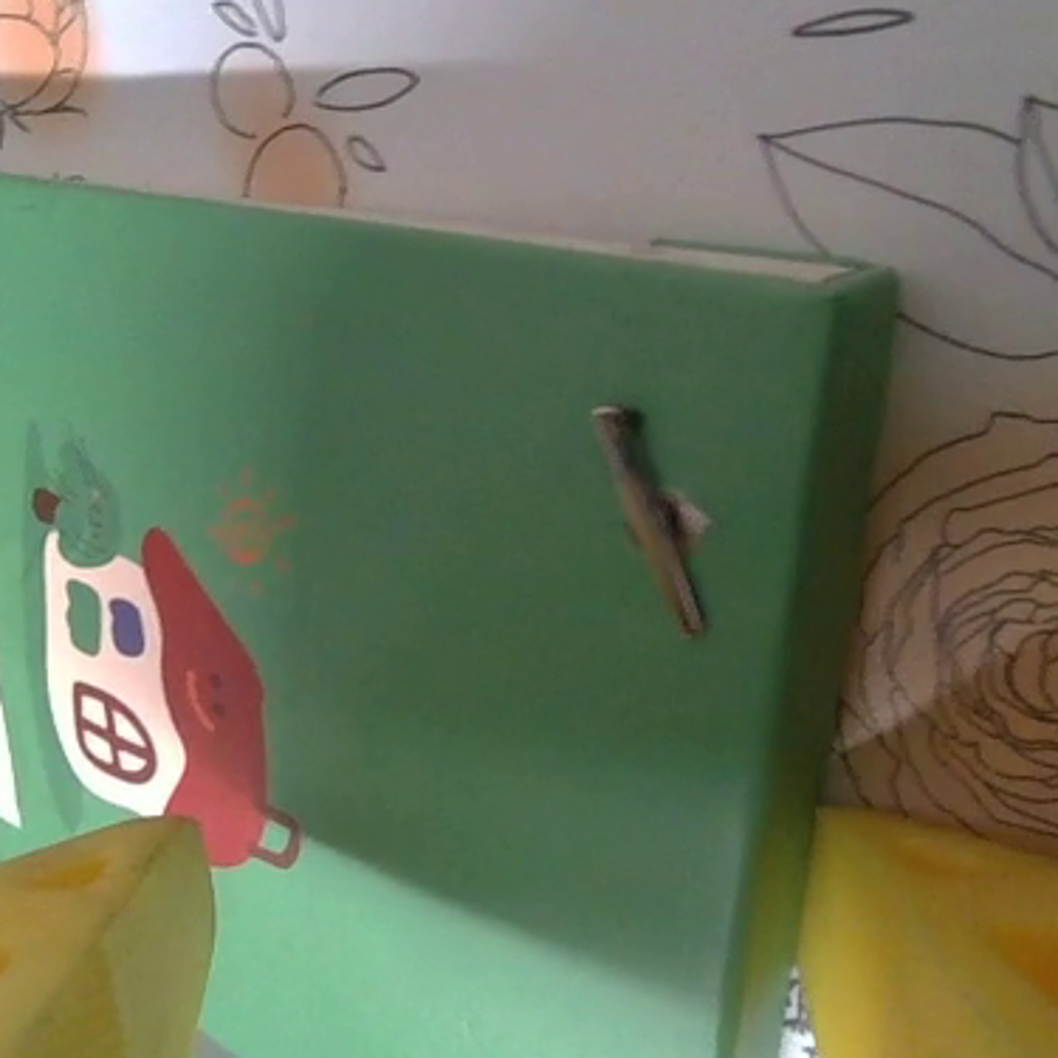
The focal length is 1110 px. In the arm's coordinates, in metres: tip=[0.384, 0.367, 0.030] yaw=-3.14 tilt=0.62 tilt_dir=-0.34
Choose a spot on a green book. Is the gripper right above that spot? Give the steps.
Green book: pixel (421, 475)
Spot straight below the gripper: (499, 861)
Error right in the image ≈ -0.003 m
Error up in the image ≈ 0.034 m
Image right, in the arm's axes = (cos(yaw), sin(yaw)) = (cos(-3.14), sin(-3.14)) = (-1.000, -0.002)
Image up, in the arm's axes = (-sin(yaw), cos(yaw)) = (0.002, -1.000)
Move = error right × image right + error up × image up = -0.003 × (-1.000, -0.002) + 0.034 × (0.002, -1.000) = (0.003, -0.034) m
Goal = tip + move = (0.384, 0.367) + (0.003, -0.034) = (0.387, 0.333) m
Distance to move = √(0.003² + (-0.034)²) = 0.034 m
Lined up (within 0.02 m)? 0.034 ≥ 0.02, so no
